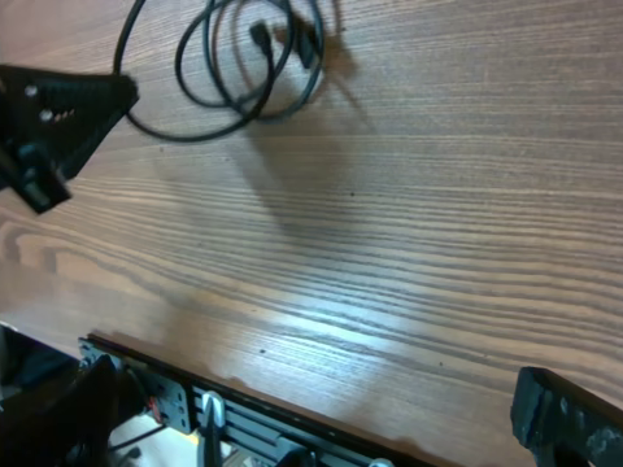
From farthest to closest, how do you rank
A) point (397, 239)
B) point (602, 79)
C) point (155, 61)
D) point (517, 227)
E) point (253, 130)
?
point (155, 61), point (253, 130), point (397, 239), point (517, 227), point (602, 79)

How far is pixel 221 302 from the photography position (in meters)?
0.452

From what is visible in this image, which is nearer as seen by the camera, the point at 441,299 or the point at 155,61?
the point at 441,299

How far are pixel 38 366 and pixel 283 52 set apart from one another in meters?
2.178

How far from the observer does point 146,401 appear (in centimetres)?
51.7

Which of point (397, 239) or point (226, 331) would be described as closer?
point (397, 239)

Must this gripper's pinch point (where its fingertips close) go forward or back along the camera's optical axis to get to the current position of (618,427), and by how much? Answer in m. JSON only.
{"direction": "back", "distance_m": 0.029}

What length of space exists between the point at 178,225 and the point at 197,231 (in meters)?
0.031

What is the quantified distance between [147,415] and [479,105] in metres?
0.501

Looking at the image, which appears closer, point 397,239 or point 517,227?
point 517,227

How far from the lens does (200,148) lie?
1.376 feet

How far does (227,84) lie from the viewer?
0.382 metres

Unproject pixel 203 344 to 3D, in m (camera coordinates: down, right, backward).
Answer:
(0.127, -0.124, -0.485)

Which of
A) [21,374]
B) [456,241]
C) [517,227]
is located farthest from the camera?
[21,374]

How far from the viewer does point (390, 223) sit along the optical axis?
32.2 cm

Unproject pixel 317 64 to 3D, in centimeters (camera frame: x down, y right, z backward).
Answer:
(-13.2, 0.5, -32.6)

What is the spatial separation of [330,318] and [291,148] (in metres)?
0.152

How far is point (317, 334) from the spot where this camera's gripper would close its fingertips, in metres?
0.297

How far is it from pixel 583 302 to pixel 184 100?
378 mm

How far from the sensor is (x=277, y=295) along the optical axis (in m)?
0.404

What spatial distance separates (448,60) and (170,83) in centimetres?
27.8

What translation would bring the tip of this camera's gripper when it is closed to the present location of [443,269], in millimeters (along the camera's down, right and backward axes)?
(-9, 94, -211)

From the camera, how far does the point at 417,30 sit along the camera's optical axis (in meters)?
0.280

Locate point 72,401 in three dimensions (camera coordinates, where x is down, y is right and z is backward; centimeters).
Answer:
(3.1, -4.4, -7.9)

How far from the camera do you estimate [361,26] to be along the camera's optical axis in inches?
11.85

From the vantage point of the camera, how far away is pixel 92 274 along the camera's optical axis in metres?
0.592

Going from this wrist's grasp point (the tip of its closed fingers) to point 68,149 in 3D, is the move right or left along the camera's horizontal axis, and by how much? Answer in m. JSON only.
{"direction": "left", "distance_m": 0.158}
